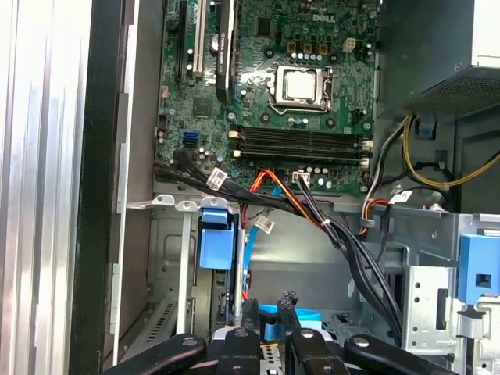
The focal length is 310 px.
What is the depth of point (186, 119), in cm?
34.6
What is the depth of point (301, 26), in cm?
35.5
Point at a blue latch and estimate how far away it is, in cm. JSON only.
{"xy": [480, 250], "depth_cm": 20.3}
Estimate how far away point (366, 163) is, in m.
0.34
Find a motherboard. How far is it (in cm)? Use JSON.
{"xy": [266, 85], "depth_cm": 35.2}
